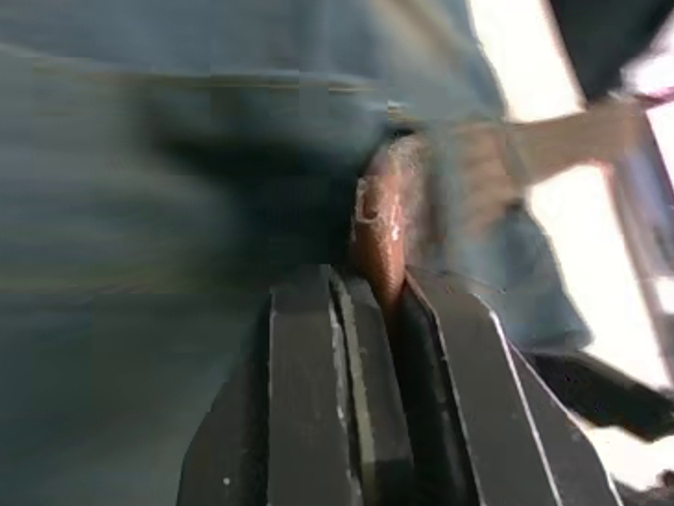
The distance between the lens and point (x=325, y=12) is 0.23 meters.
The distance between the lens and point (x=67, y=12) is 0.13 meters.
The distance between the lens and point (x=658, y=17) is 0.87 meters.
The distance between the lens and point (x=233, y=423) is 0.07 meters.
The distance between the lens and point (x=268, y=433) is 0.06 meters.
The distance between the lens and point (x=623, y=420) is 0.30 meters.
